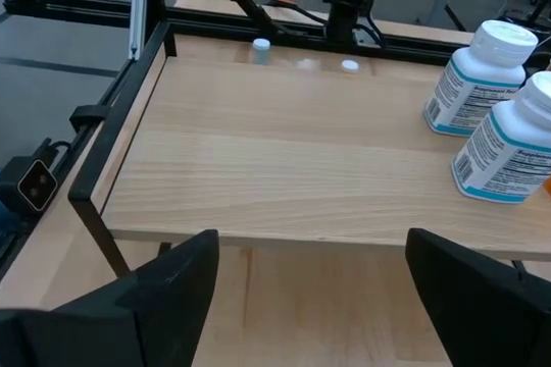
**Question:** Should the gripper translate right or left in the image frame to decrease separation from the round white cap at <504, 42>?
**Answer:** right

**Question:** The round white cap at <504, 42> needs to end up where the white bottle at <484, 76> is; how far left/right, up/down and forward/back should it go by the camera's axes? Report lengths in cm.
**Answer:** 0.3 centimetres left / 1.8 centimetres down / 1.8 centimetres forward

